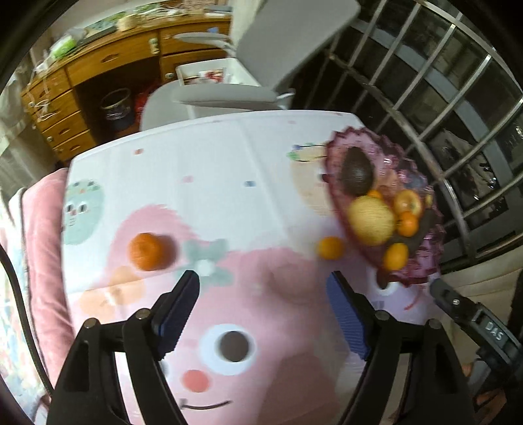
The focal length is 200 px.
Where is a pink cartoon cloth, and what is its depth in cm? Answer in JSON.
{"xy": [235, 327], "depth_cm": 21.3}
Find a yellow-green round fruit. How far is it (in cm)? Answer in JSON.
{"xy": [371, 221], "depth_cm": 22.3}
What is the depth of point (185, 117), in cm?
57.5
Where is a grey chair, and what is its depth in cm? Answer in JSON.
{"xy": [229, 95], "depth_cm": 34.4}
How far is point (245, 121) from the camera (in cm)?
34.0
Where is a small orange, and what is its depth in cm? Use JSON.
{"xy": [331, 247], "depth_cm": 24.6}
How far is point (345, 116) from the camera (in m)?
0.418
